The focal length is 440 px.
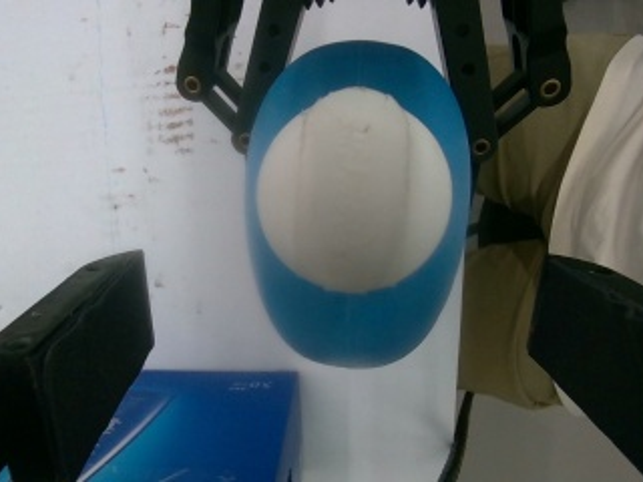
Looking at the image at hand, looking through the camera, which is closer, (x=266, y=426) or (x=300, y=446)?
(x=266, y=426)

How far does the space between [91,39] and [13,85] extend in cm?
8.0

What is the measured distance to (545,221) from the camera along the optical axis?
466mm

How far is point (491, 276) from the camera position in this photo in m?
0.508

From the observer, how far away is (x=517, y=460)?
106.7cm

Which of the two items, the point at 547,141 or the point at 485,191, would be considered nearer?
the point at 547,141

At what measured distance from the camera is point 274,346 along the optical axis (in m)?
0.374

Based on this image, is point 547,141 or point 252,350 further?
point 547,141

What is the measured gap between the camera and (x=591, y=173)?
15.87 inches

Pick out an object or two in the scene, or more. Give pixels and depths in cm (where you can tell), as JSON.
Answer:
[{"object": "blue shoulders", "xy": [358, 332]}, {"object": "box", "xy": [201, 422], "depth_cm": 29.2}, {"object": "cap", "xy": [354, 189], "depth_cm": 7.9}]

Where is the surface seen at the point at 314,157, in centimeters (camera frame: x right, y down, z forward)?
(-0.1, -1.5, 7.9)

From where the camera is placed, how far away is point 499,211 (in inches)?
21.60

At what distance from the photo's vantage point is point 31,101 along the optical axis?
354 millimetres

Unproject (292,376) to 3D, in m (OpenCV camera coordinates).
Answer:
(-0.025, 0.114, 0.365)

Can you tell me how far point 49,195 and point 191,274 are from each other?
0.142 meters

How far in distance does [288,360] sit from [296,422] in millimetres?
52

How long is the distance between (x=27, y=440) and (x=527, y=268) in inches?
19.64

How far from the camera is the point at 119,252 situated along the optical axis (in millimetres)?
368
